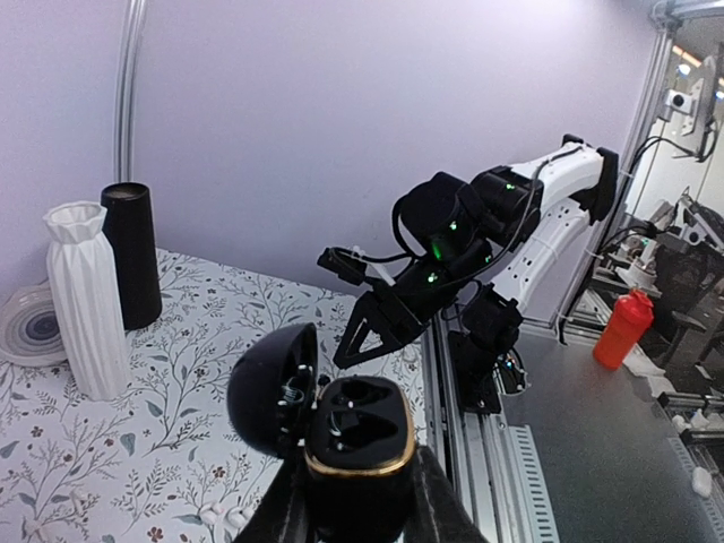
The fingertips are 30.6 cm off the work surface.
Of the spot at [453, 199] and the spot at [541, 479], the spot at [541, 479] is lower.
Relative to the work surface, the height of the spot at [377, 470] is 33.2 cm.
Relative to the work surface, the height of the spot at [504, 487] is 0.0 cm.
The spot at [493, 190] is 31.7 cm above the work surface.
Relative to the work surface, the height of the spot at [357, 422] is 32.8 cm.
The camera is 39.3 cm above the work surface.
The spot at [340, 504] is 32.1 cm above the work surface.
